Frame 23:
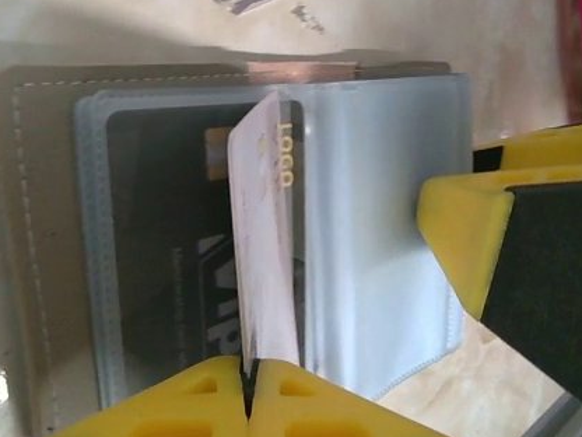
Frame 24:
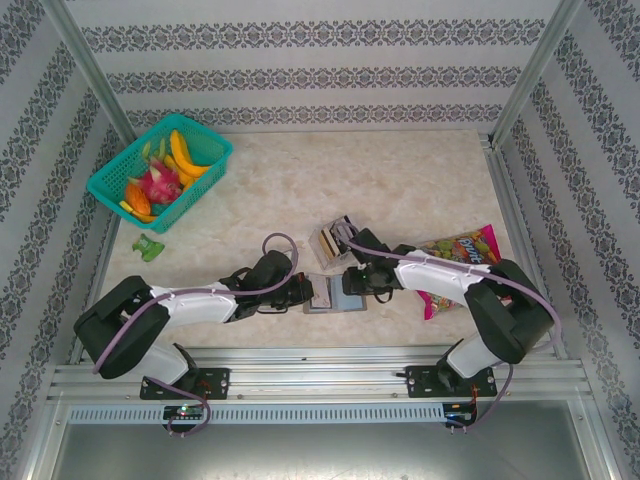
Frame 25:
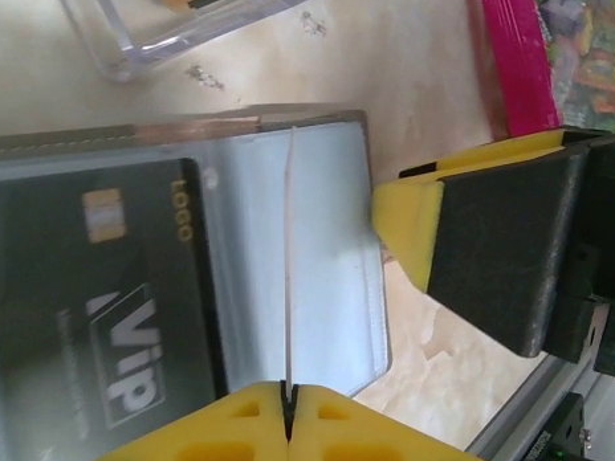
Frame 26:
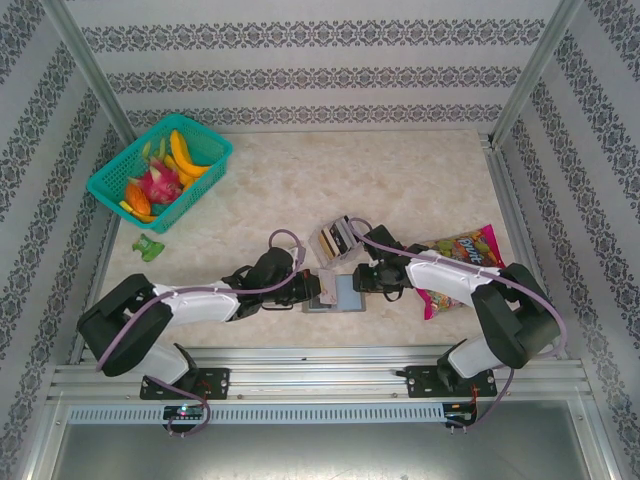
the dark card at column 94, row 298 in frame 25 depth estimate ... 11.2 cm
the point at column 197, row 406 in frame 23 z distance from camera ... 7.4 cm
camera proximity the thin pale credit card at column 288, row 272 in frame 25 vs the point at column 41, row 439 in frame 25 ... the point at column 41, row 439 in frame 25
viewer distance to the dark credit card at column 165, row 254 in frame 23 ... 11.1 cm
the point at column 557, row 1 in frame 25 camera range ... 28.6 cm
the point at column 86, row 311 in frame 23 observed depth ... 10.5 cm
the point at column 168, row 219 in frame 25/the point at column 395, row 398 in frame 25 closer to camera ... the point at column 168, row 219 in frame 25
